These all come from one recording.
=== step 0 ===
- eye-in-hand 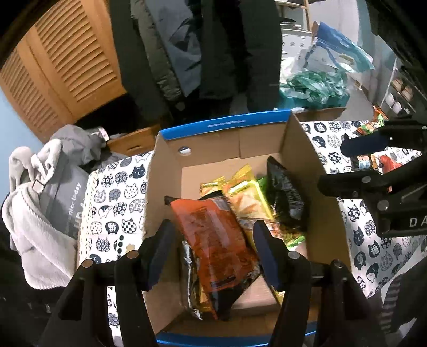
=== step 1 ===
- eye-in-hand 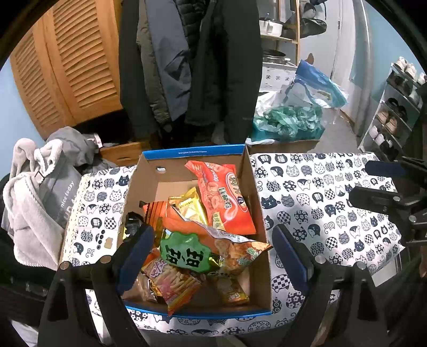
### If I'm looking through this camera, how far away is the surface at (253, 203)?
about 28.9 centimetres

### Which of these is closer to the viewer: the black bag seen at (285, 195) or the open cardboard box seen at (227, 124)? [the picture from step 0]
the black bag

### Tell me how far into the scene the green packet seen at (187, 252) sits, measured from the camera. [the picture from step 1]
about 15.7 centimetres

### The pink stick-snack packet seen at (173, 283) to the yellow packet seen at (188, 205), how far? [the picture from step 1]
about 12.9 centimetres

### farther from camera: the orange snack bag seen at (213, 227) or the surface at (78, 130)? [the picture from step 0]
the surface at (78, 130)

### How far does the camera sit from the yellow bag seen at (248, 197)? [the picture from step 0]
about 18.4 centimetres

